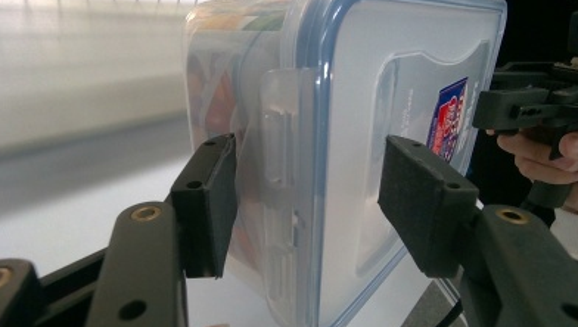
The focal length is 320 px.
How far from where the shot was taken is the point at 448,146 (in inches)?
8.40

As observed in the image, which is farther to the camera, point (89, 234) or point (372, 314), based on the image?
point (372, 314)

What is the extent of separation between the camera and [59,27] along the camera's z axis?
290 millimetres

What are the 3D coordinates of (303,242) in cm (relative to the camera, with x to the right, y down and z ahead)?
(0.5, 2.7, 10.8)

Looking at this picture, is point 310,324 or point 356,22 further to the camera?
point 310,324

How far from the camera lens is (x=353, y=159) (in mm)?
115

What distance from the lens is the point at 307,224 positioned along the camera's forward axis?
0.104 m

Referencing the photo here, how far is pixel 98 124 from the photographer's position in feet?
0.848

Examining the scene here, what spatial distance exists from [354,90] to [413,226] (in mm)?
45

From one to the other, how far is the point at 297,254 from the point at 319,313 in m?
0.032

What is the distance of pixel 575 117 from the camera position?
0.189 metres

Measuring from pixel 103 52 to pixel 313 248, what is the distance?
29.7cm

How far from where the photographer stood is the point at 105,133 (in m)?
0.274

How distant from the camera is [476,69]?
0.682 feet

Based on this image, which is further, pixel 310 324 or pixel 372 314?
pixel 372 314

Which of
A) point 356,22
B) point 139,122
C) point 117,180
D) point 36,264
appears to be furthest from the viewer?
point 139,122

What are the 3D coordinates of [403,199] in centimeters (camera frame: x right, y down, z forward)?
(3.4, 1.1, 9.4)

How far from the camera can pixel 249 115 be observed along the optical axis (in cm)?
11.3

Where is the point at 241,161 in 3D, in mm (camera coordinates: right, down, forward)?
(-19, -1, 124)

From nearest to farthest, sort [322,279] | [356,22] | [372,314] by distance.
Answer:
1. [356,22]
2. [322,279]
3. [372,314]

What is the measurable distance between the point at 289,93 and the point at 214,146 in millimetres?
30

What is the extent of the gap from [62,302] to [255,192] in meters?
0.069

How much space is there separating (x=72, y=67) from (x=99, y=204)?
4.97 inches
